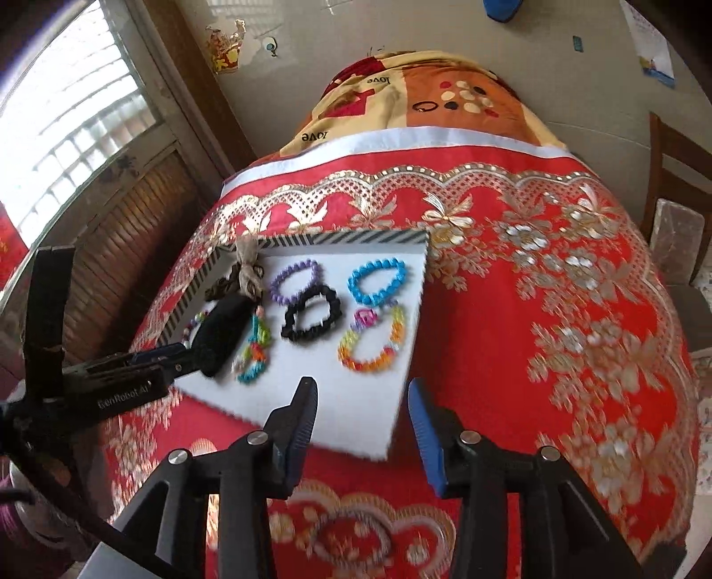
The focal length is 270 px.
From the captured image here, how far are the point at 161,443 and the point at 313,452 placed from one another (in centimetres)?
21.9

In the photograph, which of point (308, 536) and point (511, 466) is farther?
point (308, 536)

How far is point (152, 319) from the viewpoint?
0.41 m

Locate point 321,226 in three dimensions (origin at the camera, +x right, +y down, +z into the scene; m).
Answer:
(-0.056, -0.136, 0.398)

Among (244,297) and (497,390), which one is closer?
(497,390)

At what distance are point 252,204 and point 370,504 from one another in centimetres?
50.4

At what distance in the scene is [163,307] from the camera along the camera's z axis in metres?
0.42

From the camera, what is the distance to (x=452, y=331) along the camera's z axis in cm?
24.3

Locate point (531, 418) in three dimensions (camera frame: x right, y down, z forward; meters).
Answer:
(0.138, 0.082, 0.177)

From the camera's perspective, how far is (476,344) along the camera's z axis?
22.8 cm

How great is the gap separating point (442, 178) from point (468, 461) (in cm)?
38.2

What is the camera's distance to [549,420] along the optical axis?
0.558 feet

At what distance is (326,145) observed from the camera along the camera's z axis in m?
0.43

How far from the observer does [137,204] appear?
468 mm

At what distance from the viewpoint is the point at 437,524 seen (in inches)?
6.05

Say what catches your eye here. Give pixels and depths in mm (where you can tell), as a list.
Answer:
- orange-yellow bracelet (374, 343)
- purple bracelet (295, 280)
- red gold-patterned cloth (556, 311): 219 mm
- striped-rimmed white tray (382, 427): 209 mm
- black pouch (222, 329): 287 mm
- slatted wooden door (129, 249): 473 mm

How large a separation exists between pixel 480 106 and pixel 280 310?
1.639 feet

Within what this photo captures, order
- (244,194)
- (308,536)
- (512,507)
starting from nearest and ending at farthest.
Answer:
(512,507) < (308,536) < (244,194)
